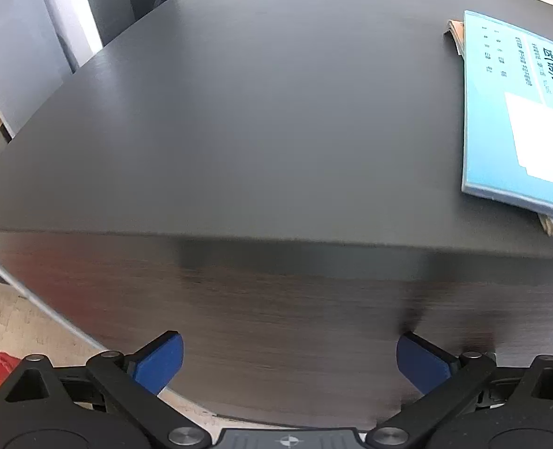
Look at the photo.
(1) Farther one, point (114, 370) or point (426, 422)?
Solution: Probably point (114, 370).
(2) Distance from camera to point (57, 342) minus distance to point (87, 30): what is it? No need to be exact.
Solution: 43 cm, approximately.
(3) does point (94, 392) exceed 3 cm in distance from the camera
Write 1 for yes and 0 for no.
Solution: 1
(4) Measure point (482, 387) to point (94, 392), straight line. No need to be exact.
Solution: 11 cm
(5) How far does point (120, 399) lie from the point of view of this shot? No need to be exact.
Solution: Roughly 7 cm from the viewpoint.
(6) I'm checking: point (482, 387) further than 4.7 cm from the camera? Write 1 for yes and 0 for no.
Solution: 1
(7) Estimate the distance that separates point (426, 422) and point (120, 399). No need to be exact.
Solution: Looks like 7 cm.
